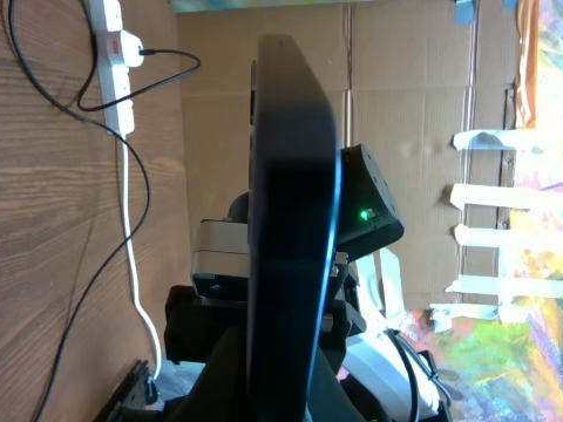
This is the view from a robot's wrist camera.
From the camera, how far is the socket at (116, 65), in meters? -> 0.563 m
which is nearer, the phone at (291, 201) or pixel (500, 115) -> The phone at (291, 201)
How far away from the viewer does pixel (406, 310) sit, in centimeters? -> 110.3 cm
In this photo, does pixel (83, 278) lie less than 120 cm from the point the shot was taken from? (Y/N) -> Y
